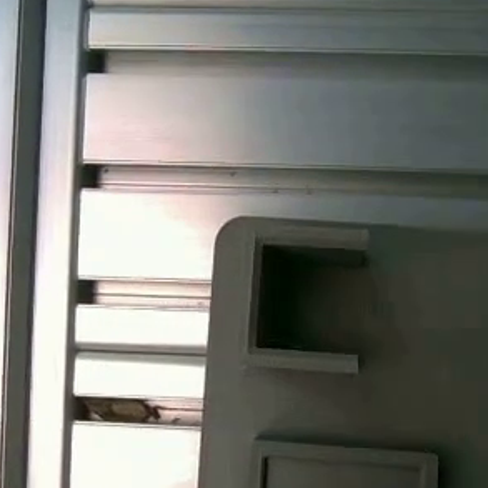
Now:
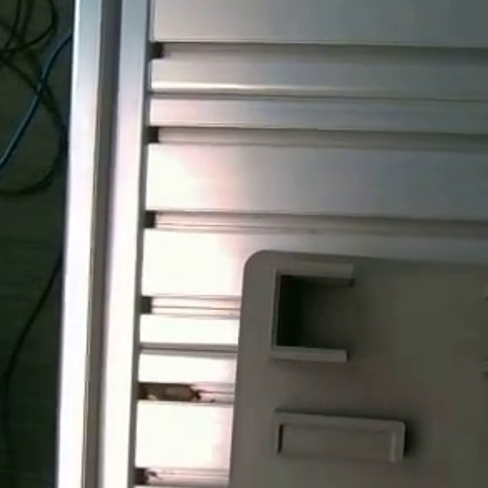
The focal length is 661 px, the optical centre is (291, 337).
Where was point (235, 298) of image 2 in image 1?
[205, 283]
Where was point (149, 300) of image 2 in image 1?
[89, 285]
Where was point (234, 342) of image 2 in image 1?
[202, 342]
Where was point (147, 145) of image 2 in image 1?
[85, 76]
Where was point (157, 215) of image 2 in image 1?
[101, 171]
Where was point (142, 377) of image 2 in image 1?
[78, 389]
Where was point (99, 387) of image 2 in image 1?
[22, 403]
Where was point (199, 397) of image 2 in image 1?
[157, 416]
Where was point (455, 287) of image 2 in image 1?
out of view
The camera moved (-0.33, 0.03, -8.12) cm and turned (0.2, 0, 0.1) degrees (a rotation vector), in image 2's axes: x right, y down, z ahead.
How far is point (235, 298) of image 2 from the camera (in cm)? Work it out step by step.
In image 1: (205, 283)
Lens distortion: small
Corrected for the turn = (205, 283) rotated by (-0.2, 0, -0.1) degrees = (205, 285)
Shift in x = 205 − 235 = -30 px
Pixels from centre = 205 − 291 = -86 px
Depth = (focal length × move right − pixels from centre × move ahead) ÷ shift = (661 × (-0.33) − (-86) × (-8.12)) ÷ (-30) = (-218.13 − 698.32) ÷ (-30) = -916.45 ÷ (-30) = 30.5 cm
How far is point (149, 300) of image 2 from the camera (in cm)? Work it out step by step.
In image 1: (89, 285)
Lens distortion: small
Corrected for the turn = (89, 285) rotated by (-0.2, 0, -0.1) degrees = (89, 288)
Shift in x = 89 − 149 = -60 px
Pixels from centre = 89 − 291 = -202 px
Depth = (focal length × move right − pixels from centre × move ahead) ÷ shift = (661 × (-0.33) − (-202) × (-8.12)) ÷ (-60) = (-218.13 − 1640.24) ÷ (-60) = -1858.37 ÷ (-60) = 31.0 cm
